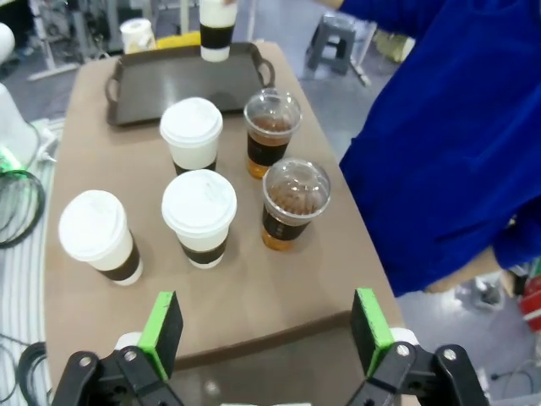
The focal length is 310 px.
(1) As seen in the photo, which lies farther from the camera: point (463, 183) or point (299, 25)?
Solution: Point (299, 25).
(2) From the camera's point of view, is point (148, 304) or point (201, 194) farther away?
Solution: Point (148, 304).
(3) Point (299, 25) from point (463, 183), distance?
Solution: 293.7 cm.
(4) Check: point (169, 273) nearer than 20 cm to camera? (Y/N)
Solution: N.
